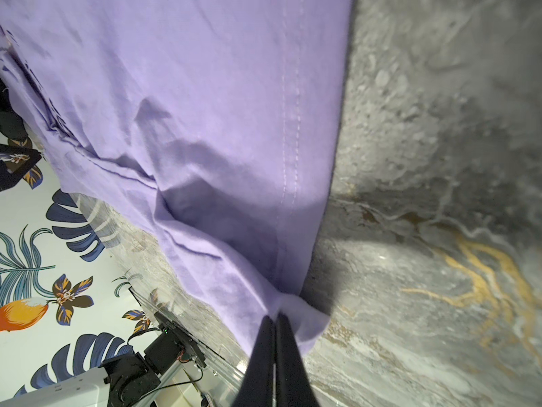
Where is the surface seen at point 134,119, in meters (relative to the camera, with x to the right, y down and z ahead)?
(-0.077, -0.045, 0.131)

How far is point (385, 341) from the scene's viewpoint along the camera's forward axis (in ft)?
0.383

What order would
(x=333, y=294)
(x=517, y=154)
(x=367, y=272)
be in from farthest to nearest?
(x=333, y=294)
(x=367, y=272)
(x=517, y=154)

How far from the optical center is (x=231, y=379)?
401 millimetres

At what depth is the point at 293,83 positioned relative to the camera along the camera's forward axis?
2.96 inches

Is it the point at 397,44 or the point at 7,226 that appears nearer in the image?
the point at 397,44

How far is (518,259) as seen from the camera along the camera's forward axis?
0.214 feet

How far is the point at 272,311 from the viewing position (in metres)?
0.106

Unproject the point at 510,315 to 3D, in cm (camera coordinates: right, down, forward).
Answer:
(7.9, 3.5, 7.4)

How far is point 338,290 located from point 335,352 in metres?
0.057

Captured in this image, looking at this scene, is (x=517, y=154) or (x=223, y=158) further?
(x=223, y=158)

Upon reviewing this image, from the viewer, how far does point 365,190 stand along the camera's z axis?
0.277 feet

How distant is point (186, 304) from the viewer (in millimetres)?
350

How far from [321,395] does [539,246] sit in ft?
0.660

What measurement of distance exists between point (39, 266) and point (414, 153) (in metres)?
0.832

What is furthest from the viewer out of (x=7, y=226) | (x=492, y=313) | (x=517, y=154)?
(x=7, y=226)

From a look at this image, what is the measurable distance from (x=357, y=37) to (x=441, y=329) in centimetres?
10.7

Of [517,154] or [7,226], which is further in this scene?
[7,226]

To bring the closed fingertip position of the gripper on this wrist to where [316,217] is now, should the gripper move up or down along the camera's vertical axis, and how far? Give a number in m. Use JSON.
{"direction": "up", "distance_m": 0.043}

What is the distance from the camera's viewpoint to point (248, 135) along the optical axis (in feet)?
0.302

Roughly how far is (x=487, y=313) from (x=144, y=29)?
0.168 m

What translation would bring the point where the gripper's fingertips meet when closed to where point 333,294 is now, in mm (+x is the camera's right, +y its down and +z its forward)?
(31, -2, 29)

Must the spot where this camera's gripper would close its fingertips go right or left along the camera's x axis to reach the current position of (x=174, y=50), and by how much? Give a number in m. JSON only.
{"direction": "left", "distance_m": 0.042}

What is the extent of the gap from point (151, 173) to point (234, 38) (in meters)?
0.108

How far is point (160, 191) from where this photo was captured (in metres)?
0.152

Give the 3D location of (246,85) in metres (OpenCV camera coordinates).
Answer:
(-0.009, -0.039, 0.081)

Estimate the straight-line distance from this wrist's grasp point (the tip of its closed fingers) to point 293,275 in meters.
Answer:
0.037
